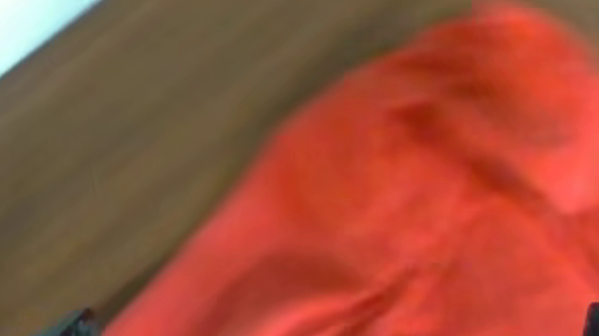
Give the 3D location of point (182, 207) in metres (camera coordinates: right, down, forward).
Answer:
(-0.057, 0.019, 0.326)

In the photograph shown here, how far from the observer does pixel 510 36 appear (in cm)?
30.7

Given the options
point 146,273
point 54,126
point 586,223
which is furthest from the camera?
point 54,126

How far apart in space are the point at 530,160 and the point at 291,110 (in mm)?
118

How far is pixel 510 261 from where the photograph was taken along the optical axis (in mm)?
289

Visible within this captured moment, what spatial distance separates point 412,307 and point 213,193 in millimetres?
110

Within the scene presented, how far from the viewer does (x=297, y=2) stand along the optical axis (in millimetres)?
336

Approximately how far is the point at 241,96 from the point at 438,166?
0.346ft

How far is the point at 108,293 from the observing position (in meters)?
0.33

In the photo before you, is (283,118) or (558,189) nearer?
(558,189)

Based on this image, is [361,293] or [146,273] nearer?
[361,293]

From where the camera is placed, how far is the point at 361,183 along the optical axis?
309 mm

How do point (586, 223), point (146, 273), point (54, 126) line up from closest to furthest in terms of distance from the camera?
point (586, 223)
point (146, 273)
point (54, 126)

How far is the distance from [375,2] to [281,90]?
0.218ft

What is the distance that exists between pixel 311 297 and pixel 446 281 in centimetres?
6.2

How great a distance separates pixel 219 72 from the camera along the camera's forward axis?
0.34 m

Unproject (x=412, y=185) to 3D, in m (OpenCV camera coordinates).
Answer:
(0.054, 0.008, 0.304)

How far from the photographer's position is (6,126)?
355 millimetres

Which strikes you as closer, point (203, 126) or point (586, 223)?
point (586, 223)

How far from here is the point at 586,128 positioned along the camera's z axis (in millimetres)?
293

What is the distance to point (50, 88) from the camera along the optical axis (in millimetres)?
354

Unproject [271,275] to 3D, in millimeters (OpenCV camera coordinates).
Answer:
(-12, 50, 310)

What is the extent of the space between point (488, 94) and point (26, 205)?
240mm
